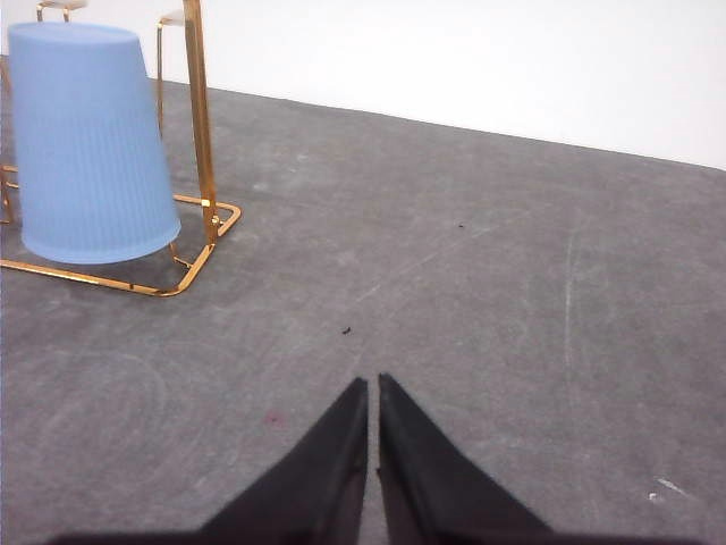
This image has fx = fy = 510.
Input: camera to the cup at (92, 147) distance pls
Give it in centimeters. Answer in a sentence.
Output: The estimated depth of the cup at (92, 147) from the camera is 24.8 centimeters.
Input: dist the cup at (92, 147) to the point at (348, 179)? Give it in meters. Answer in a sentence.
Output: The cup at (92, 147) and the point at (348, 179) are 0.280 meters apart.
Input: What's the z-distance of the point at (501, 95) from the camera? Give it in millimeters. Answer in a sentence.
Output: The camera is separated from the point at (501, 95) by 651 millimeters.
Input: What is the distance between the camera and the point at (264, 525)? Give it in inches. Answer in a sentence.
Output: Seen from the camera, the point at (264, 525) lies at a depth of 2.6 inches.
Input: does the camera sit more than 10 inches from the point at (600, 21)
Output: yes
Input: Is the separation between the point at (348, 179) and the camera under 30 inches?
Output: yes
